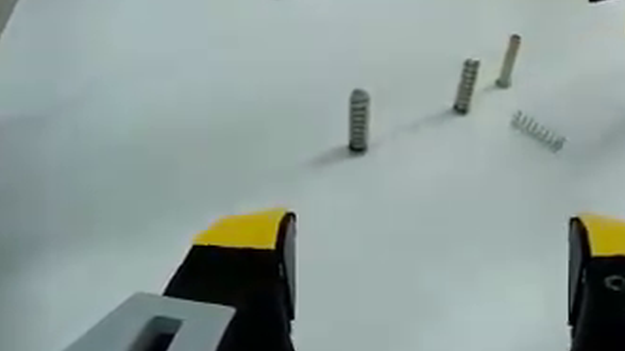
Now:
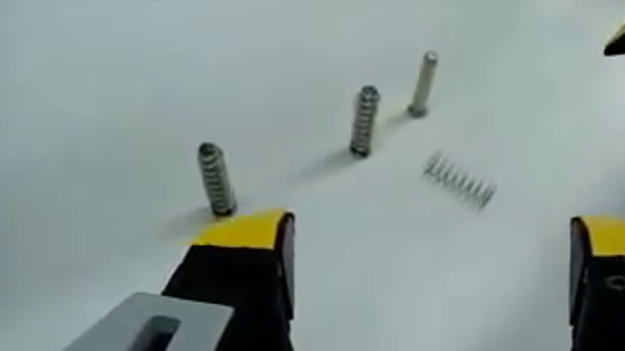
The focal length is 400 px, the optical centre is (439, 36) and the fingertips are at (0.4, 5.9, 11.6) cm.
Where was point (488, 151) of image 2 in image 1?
[559, 113]
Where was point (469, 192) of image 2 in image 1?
[545, 141]
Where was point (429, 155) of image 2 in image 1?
[513, 113]
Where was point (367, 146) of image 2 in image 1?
[467, 104]
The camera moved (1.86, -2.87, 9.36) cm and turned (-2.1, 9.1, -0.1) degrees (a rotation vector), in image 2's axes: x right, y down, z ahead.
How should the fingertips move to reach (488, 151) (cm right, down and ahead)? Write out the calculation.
Same point in image 1: (559, 113)
Lens distortion: small
Corrected for the turn = (559, 113) rotated by (2.1, -9.1, 0.1) degrees = (492, 96)
Parallax in y = 96 - 151 = -55 px
Pixels from centre = 96 - 36 = 60 px
Depth = (focal length · move down - pixels from centre · move ahead) / parallax = (400 · (-2.87) - 60 · 9.36) / (-55) = (-1148 - 561.6) / (-55) = -1709.6 / (-55) = 31.1 cm
Right of the camera ≈ 3.9 cm
Down from the camera ≈ 9.3 cm
From the fingertips = (right, down, depth) - fingertips = (3.9, 9.3, 31.1) - (0.4, 5.9, 11.6) = (3.5, 3.4, 19.5) cm
Between the fingers? no
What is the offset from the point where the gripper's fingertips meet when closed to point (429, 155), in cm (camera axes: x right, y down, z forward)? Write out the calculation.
Same point in image 1: (513, 113)
Lens distortion: small
Corrected for the turn = (513, 113) rotated by (2.1, -9.1, 0.1) degrees = (448, 97)
Parallax in y = 97 - 155 = -58 px
Pixels from centre = 97 - 36 = 61 px
Depth = (focal length · move down - pixels from centre · move ahead) / parallax = (400 · (-2.87) - 61 · 9.36) / (-58) = (-1148 - 570.96) / (-58) = -1718.96 / (-58) = 29.6 cm
Right of the camera ≈ -0.8 cm
Down from the camera ≈ 9.1 cm
From the fingertips = (right, down, depth) - fingertips = (-0.8, 9.1, 29.6) - (0.4, 5.9, 11.6) = (-1.2, 3.2, 18.0) cm
Between the fingers? no
